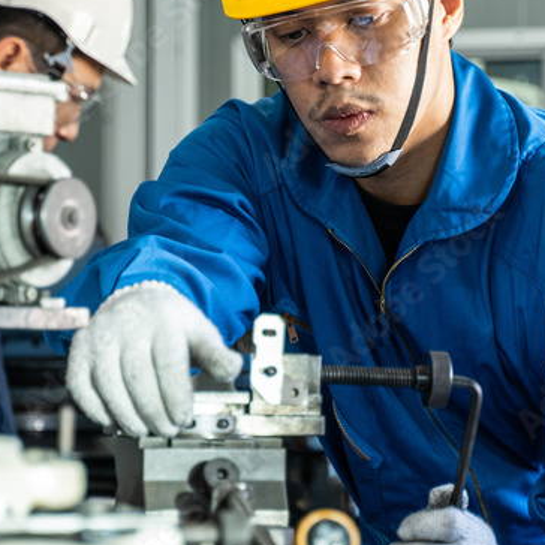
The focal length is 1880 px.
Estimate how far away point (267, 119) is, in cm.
206.6
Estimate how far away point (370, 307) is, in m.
1.987
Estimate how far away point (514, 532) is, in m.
1.922
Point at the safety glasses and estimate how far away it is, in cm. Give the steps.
Position in the image: (337, 33)
Endpoints: (247, 53), (427, 12)
Size in the image = sqrt((427 - 247)**2 + (53 - 12)**2) = 185 px
True size ~ 18.6 cm
Depth = focal length * true size / size in the image = 1880 * 18.6 / 185 = 189.0 cm
